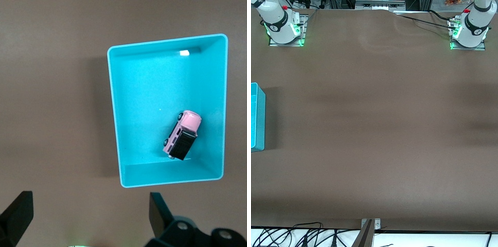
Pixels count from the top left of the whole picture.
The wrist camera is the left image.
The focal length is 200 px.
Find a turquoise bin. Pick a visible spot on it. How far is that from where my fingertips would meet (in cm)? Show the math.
Where the fingertips would meet: at (93, 196), depth: about 16.4 cm
Turquoise bin: at (146, 103), depth: about 52.8 cm
Ahead = object depth - fingertip depth = 52.8 - 16.4 = 36.4 cm
Right of the fingertips: about 11.7 cm
Down from the fingertips: about -11.6 cm
Straight-line distance = sqrt(ahead^2 + right^2 + down^2) = sqrt(36.4^2 + 11.7^2 + (-11.6)^2) = 40.0 cm
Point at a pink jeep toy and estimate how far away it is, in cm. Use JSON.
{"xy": [182, 135], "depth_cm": 48.9}
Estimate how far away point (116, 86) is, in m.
0.517
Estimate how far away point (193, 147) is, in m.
0.552
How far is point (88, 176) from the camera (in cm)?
58.1
